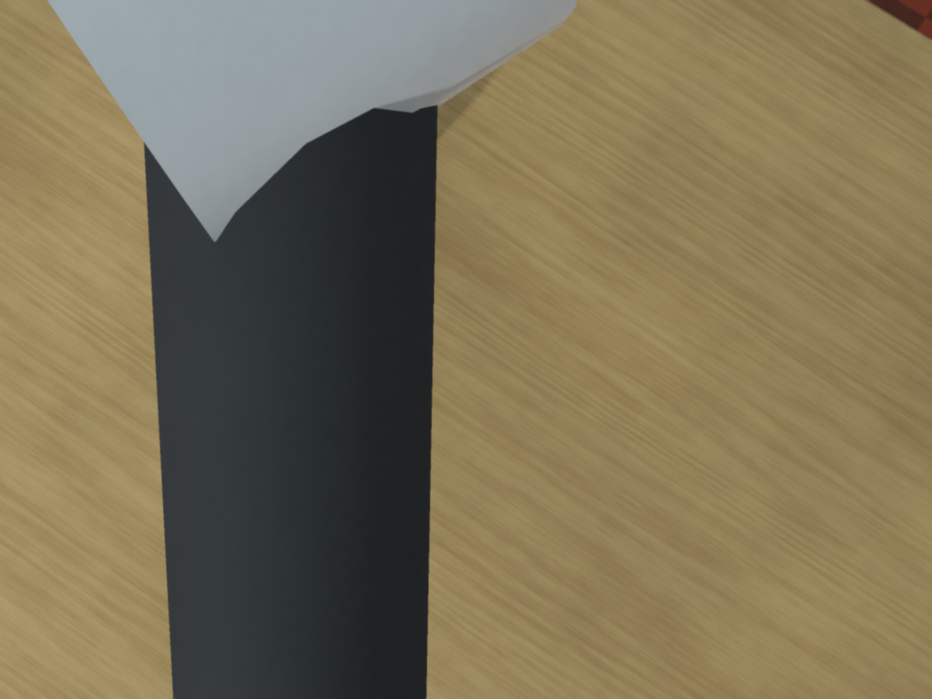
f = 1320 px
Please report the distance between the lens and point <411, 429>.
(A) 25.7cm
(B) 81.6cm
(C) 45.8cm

(A) 25.7cm

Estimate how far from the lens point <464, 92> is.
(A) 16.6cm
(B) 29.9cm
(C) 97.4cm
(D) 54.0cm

(D) 54.0cm

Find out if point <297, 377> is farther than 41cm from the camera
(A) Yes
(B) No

(B) No

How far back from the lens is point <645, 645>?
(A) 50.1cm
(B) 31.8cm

(A) 50.1cm

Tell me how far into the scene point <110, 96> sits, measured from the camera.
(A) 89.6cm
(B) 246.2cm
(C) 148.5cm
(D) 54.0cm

(D) 54.0cm

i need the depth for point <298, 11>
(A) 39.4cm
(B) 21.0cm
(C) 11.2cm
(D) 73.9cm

(B) 21.0cm

